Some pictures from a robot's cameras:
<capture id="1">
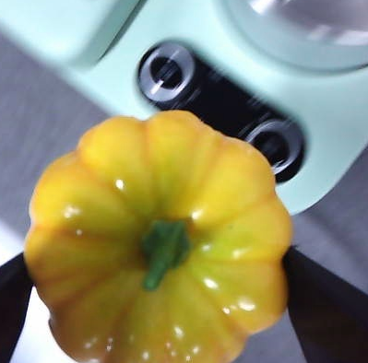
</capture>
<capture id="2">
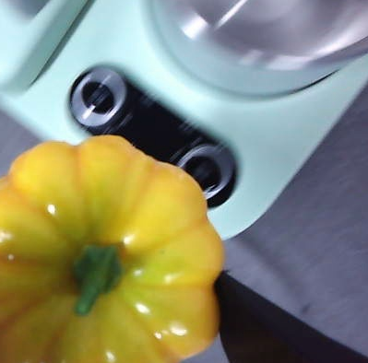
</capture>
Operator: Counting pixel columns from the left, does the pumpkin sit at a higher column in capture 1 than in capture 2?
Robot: yes
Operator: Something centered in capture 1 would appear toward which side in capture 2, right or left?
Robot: left
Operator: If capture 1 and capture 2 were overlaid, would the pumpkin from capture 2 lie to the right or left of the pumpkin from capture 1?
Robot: left
